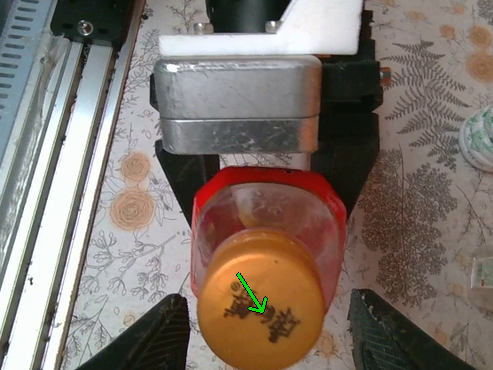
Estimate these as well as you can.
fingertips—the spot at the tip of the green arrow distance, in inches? 0.9 inches
